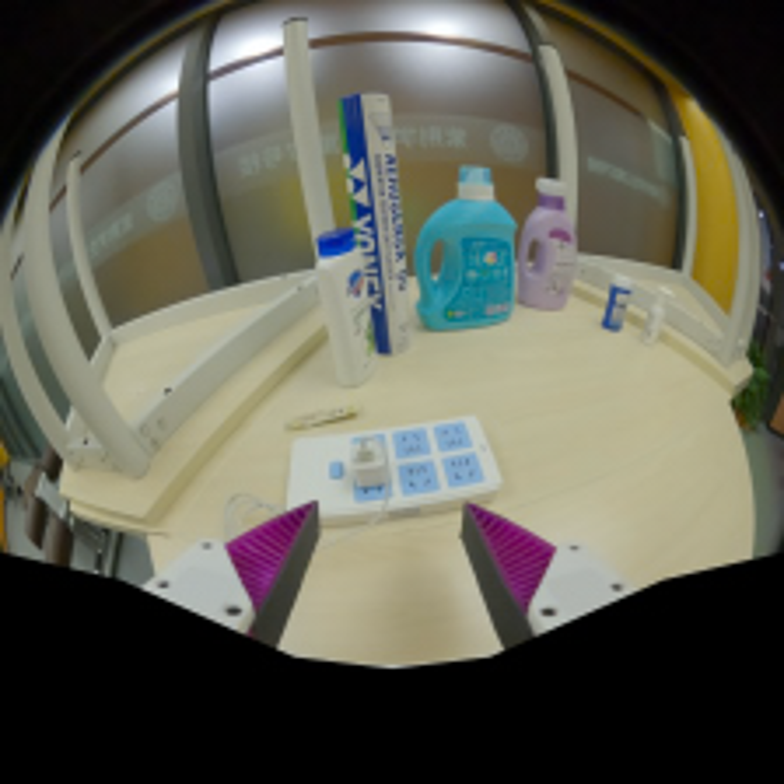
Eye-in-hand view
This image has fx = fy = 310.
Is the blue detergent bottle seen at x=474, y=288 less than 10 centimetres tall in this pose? no
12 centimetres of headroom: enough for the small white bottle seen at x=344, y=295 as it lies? no
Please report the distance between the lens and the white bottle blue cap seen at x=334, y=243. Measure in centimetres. 30.9 centimetres
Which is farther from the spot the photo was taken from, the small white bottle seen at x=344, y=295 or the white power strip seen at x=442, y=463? the small white bottle
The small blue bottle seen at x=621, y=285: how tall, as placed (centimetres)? 11.5 centimetres
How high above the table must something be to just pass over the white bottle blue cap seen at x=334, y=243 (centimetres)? 20.6 centimetres
